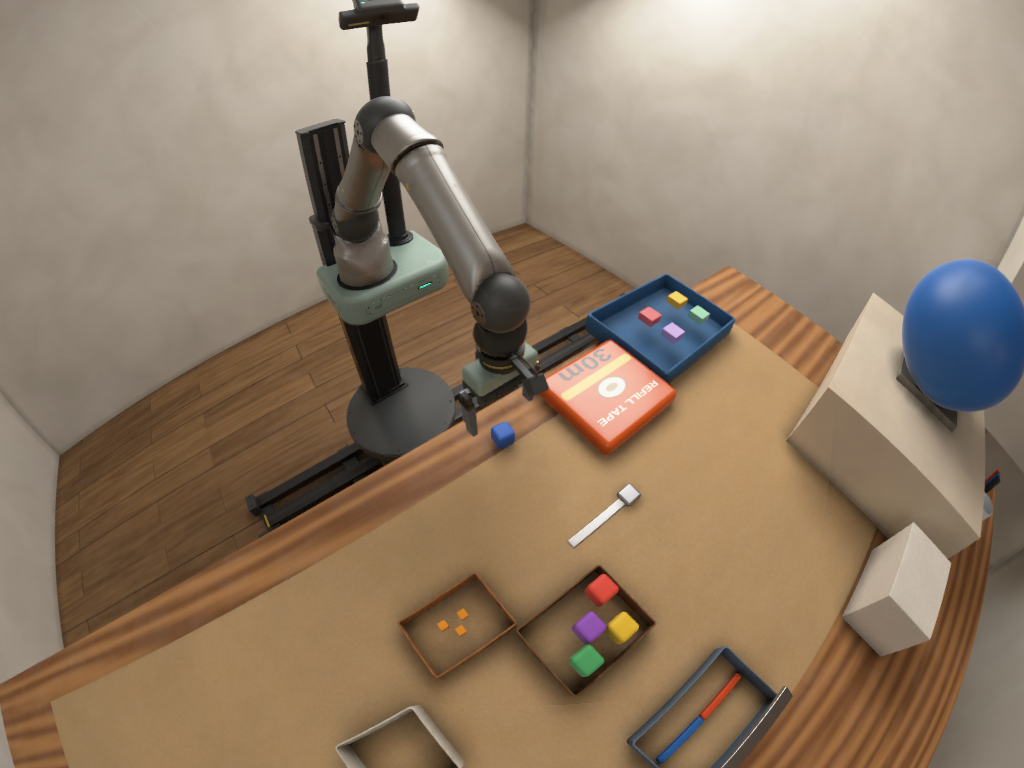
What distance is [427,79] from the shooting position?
5.900 ft

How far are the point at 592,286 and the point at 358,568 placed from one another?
2.18 meters

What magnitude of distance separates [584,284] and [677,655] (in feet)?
7.25

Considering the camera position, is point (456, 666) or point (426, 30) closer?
point (456, 666)

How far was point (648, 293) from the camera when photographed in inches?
41.20

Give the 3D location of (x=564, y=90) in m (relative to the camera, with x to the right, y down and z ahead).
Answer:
(0.317, -1.771, 2.024)

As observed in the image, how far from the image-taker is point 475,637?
510 mm

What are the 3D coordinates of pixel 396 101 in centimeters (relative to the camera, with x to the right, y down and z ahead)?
(-17.6, -43.2, 50.7)

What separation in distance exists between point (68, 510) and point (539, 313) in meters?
2.98

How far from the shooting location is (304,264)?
6.831 feet

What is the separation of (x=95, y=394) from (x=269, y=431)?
1.31 m

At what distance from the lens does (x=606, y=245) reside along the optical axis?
245.4cm

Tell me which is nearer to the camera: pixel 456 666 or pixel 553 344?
pixel 456 666

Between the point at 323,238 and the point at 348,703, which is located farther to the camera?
the point at 323,238

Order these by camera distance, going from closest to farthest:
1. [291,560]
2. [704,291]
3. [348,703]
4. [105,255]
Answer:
1. [348,703]
2. [291,560]
3. [704,291]
4. [105,255]

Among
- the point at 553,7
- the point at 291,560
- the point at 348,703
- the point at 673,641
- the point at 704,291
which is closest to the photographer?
the point at 348,703

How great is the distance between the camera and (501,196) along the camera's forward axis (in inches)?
105.68

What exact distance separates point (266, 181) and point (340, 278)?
4.208ft

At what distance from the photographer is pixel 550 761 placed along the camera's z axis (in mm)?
384

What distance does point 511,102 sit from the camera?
220.7 centimetres

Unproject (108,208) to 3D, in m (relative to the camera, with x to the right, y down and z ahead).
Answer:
(-1.877, -0.816, 1.113)

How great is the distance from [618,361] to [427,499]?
1.544 ft

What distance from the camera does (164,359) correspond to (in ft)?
5.76
